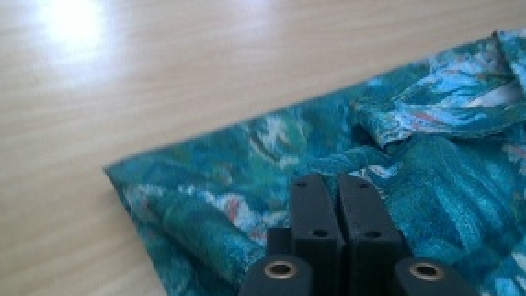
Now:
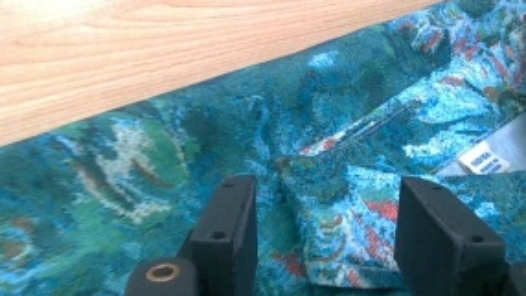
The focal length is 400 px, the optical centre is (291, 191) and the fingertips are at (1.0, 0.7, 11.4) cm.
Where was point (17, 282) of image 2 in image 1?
[229, 194]
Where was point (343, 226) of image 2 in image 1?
[396, 118]
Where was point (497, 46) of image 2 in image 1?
[478, 54]
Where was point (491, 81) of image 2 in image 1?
[478, 70]
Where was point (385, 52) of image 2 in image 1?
[412, 77]
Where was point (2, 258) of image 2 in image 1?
[219, 183]
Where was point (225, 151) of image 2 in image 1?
[326, 130]
